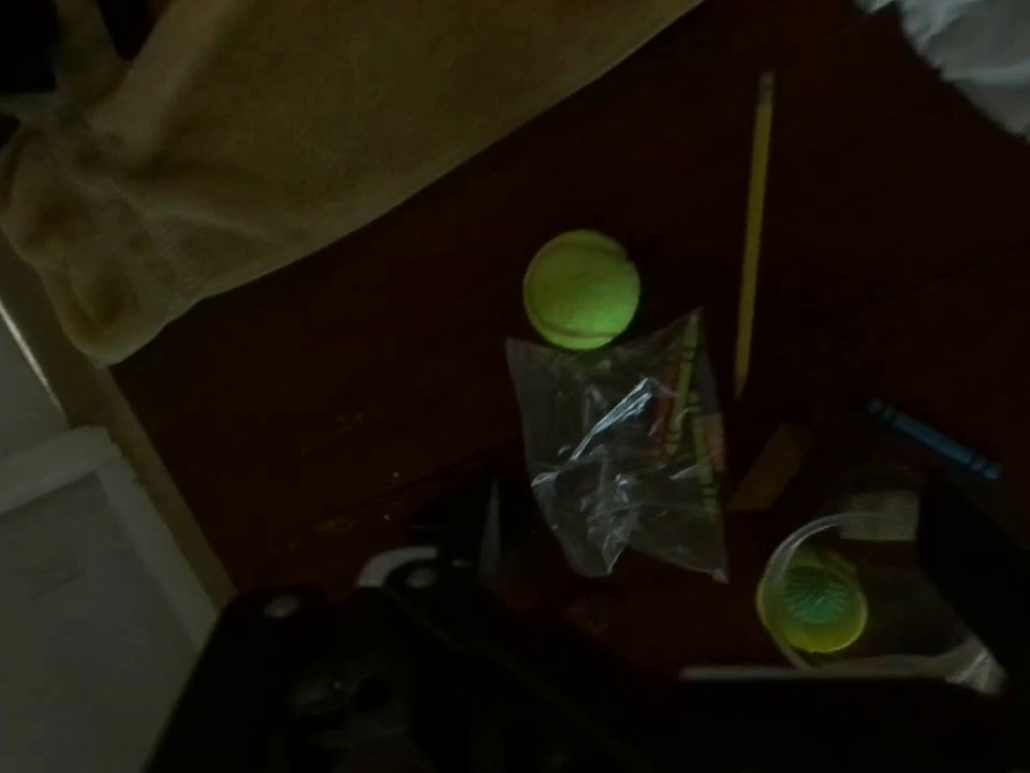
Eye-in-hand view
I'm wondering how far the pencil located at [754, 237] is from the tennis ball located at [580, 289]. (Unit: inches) 3.9 inches
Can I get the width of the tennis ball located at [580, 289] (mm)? 62 millimeters
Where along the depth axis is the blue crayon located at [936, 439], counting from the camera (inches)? 16.3 inches
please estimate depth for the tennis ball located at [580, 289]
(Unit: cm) 40.4 centimeters
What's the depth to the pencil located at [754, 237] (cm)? 42.0 centimeters
